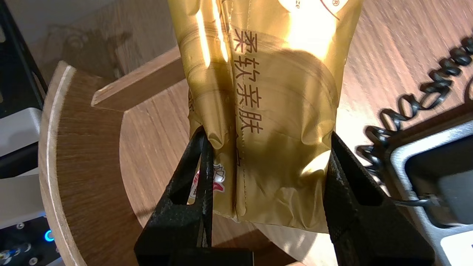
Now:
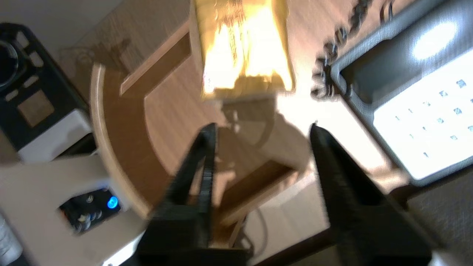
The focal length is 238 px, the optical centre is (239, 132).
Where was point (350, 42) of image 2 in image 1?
[420, 116]
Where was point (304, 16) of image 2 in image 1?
[360, 66]
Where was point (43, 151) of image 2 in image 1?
out of view
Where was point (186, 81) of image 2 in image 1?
[181, 104]
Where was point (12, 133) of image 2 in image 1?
out of view
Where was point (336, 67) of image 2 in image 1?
[399, 153]
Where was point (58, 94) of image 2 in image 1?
[14, 82]
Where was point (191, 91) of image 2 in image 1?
[185, 116]
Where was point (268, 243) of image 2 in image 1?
out of view
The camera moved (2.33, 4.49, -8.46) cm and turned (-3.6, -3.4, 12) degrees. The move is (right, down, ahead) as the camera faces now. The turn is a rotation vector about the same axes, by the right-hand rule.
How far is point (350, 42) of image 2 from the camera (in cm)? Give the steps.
Same point in image 1: (420, 116)
Lens distortion: small
Corrected for the turn = (420, 116) rotated by (3.6, 3.4, -12) degrees = (436, 59)
Disparity in x = 436 - 350 = 86 px
Pixels from centre = 436 - 239 = 197 px
Depth = (focal length * move right - pixels from centre * move ahead) / disparity = (238 * 2.33 - 197 * (-8.46)) / 86 = (554.54 - (-1666.62)) / 86 = 2221.16 / 86 = 25.8 cm
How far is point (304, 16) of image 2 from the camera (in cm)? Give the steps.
Same point in image 1: (360, 66)
Lens distortion: small
Corrected for the turn = (360, 66) rotated by (3.6, 3.4, -12) degrees = (362, 21)
Disparity in x = 362 - 304 = 58 px
Pixels from centre = 362 - 239 = 123 px
Depth = (focal length * move right - pixels from centre * move ahead) / disparity = (238 * 2.33 - 123 * (-8.46)) / 58 = (554.54 - (-1040.58)) / 58 = 1595.12 / 58 = 27.5 cm
